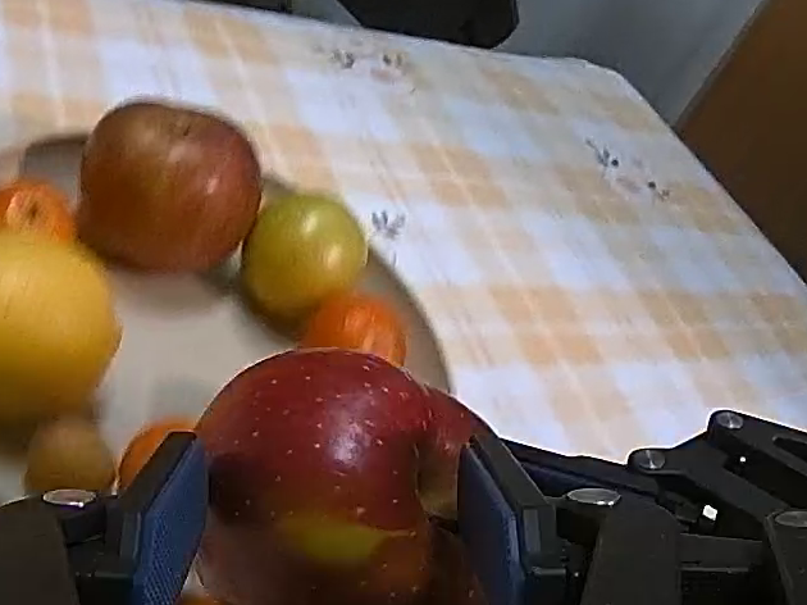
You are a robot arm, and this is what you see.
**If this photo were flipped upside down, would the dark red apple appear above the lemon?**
yes

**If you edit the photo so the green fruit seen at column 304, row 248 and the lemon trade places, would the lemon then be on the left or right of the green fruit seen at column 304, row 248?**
right

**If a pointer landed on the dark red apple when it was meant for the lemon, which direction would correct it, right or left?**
left

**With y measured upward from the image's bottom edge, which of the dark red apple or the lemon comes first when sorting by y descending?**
the lemon

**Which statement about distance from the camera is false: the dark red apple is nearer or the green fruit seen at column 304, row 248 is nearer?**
the green fruit is nearer

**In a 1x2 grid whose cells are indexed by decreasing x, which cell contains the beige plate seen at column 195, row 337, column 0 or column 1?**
column 1

